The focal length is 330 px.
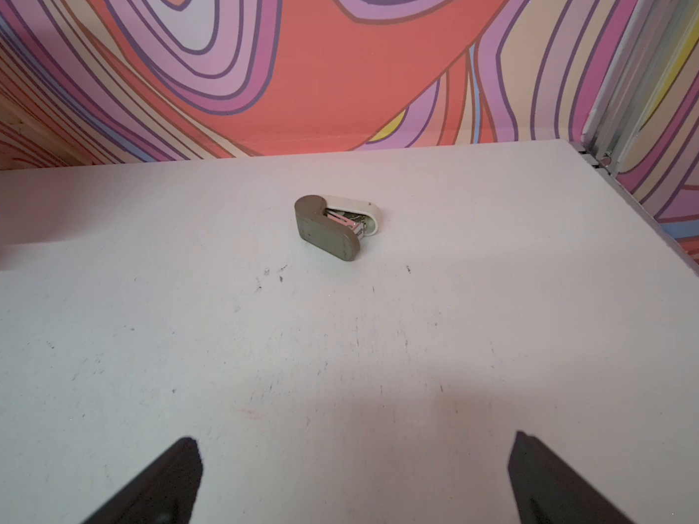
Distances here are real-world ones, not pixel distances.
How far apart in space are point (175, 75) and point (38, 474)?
333 millimetres

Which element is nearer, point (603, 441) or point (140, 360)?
point (603, 441)

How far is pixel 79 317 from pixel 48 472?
100mm

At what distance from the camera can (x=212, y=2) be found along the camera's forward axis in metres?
0.31

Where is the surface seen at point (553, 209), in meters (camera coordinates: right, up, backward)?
(0.189, 0.045, -0.302)

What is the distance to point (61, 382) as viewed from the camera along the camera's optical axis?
0.20 metres

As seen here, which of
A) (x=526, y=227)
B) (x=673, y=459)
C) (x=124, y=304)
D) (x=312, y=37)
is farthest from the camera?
(x=312, y=37)

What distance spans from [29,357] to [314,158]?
0.945 ft

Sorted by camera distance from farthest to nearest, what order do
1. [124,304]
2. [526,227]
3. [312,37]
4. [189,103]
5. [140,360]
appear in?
[189,103] > [312,37] > [526,227] > [124,304] > [140,360]

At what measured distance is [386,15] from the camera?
0.32m

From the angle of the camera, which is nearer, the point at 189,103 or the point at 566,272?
the point at 566,272

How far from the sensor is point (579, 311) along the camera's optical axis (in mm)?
221

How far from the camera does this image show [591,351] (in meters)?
0.20

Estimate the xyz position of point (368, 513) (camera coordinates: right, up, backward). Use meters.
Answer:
(0.009, -0.107, -0.152)

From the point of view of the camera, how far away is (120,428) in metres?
0.18

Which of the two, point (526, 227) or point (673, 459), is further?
point (526, 227)

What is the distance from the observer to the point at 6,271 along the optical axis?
0.27m

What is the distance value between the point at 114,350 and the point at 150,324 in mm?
23

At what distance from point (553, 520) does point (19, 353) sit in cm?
29.8

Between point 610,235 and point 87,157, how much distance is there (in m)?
0.56

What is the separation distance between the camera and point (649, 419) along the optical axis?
171 millimetres

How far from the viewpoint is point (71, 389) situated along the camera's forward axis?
0.662 feet

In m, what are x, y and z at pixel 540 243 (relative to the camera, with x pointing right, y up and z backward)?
(0.158, 0.014, -0.270)
